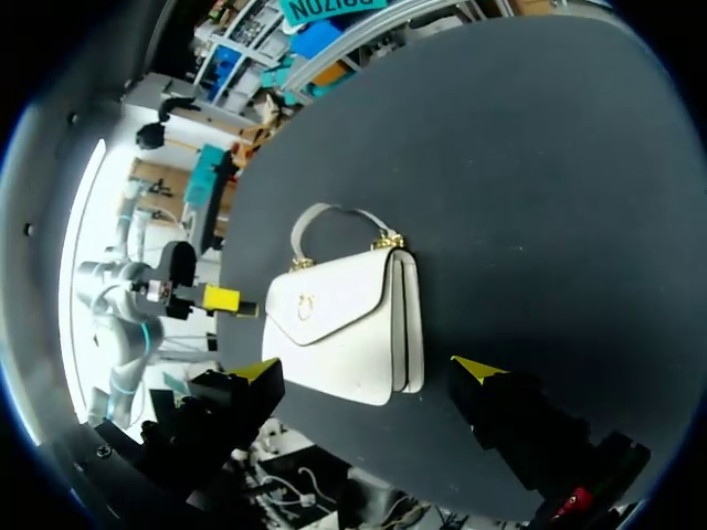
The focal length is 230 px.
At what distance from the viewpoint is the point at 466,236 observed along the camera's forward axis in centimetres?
19.5

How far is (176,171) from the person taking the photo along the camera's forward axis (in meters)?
2.192

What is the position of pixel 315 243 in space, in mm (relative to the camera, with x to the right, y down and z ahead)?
(-74, -46, 335)

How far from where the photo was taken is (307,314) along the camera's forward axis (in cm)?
23.4

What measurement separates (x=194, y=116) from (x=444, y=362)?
378.6cm

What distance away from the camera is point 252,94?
220.1cm

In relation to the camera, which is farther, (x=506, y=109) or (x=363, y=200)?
(x=363, y=200)

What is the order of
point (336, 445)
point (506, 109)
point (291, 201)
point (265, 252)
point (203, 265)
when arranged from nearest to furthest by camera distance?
point (506, 109) < point (336, 445) < point (291, 201) < point (265, 252) < point (203, 265)

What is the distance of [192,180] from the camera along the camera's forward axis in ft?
3.439

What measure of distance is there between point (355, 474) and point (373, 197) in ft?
3.493

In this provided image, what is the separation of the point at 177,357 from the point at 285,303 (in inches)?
69.35

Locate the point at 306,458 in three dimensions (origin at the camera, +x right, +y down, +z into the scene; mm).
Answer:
(-318, 988, 939)

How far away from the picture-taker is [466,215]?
19.7 cm

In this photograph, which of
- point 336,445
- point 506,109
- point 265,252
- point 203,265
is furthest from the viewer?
point 203,265

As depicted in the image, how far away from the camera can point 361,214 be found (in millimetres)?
283

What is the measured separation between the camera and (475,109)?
0.196m

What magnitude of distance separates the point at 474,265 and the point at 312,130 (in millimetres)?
425

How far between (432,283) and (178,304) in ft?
1.030

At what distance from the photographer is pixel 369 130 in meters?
0.299

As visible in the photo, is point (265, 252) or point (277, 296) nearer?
point (277, 296)

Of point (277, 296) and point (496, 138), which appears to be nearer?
point (496, 138)

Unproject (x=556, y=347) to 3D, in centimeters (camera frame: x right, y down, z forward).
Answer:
(14.8, 5.6, 13.1)

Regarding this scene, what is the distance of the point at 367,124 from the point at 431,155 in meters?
0.143
